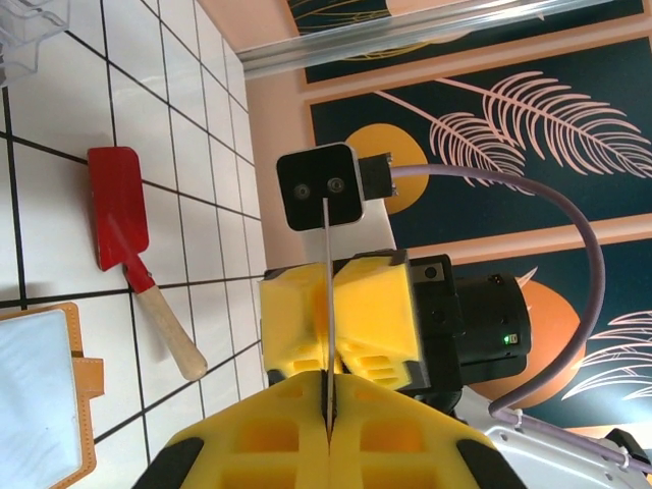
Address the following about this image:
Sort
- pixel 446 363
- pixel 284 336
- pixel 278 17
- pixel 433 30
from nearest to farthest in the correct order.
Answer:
pixel 284 336, pixel 446 363, pixel 278 17, pixel 433 30

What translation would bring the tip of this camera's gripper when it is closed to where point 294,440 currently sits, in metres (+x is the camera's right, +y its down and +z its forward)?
(-0.006, -0.002, -0.027)

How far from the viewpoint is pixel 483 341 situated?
25.2cm

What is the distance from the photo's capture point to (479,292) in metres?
0.257

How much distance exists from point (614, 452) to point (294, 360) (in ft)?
1.146

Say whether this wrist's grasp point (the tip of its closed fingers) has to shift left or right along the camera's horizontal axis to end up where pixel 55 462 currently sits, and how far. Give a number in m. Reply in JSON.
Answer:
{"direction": "left", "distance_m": 0.147}

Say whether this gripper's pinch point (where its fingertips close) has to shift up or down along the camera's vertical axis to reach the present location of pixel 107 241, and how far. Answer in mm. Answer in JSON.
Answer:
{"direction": "up", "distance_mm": 38}

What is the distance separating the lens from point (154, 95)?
0.416m

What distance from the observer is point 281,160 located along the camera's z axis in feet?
0.693

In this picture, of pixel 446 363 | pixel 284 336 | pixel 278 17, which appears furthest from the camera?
pixel 278 17

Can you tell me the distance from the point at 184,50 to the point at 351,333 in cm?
50.4

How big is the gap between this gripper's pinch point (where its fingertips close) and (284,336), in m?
0.043

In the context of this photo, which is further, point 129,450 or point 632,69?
point 632,69

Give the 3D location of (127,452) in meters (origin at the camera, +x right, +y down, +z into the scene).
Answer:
(-0.149, 0.156, 0.303)

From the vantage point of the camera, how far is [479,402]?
32.4 cm

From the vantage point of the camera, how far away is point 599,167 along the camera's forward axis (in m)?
0.698

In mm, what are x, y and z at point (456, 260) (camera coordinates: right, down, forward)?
(243, 25, 736)

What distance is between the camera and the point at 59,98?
28.5 cm

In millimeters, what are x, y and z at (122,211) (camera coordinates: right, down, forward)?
(-161, -28, 320)

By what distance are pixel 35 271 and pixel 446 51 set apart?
758 mm

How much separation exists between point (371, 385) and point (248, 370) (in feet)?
1.694

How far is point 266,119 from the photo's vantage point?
80.0 cm

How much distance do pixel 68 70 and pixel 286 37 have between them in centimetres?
54.2

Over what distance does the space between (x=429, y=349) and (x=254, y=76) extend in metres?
0.751

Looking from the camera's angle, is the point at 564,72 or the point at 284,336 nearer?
the point at 284,336

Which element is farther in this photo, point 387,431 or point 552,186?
point 552,186

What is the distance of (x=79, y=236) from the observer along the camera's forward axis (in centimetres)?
28.6
